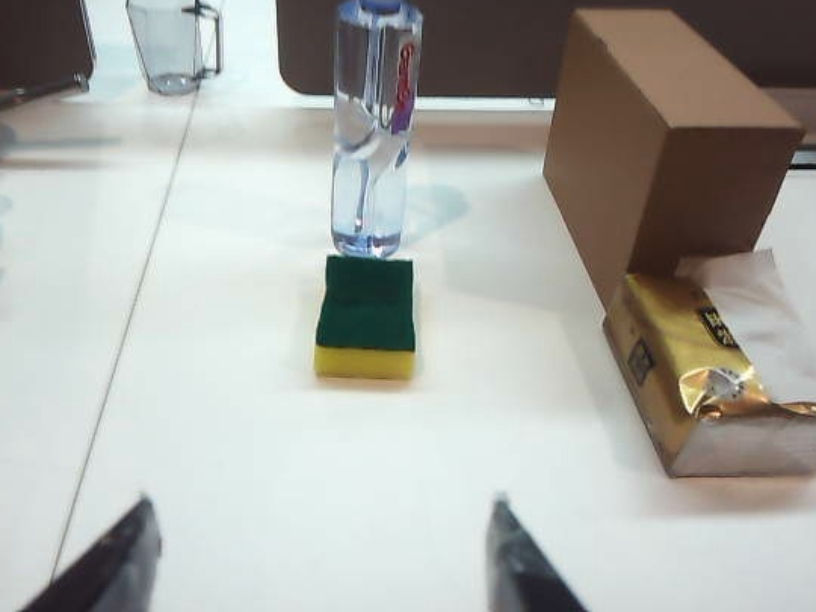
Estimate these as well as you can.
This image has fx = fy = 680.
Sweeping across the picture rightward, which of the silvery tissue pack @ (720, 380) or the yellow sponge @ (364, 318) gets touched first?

the yellow sponge

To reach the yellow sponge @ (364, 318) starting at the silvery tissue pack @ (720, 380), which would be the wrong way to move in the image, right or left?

right

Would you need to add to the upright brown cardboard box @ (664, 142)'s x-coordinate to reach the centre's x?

no

